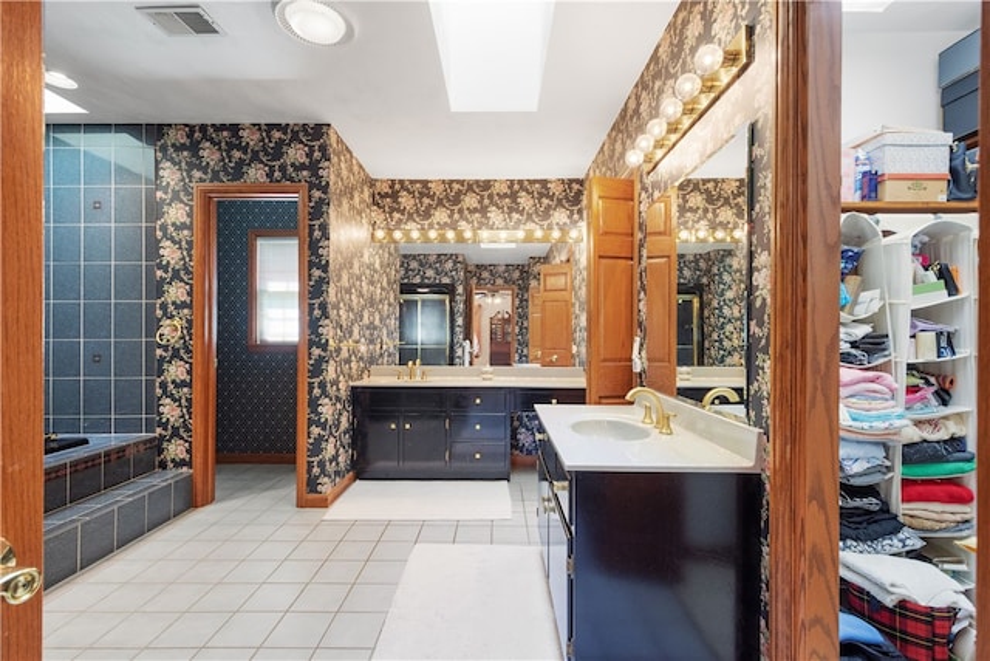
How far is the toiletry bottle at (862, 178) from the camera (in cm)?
188.7
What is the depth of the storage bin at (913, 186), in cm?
185.4
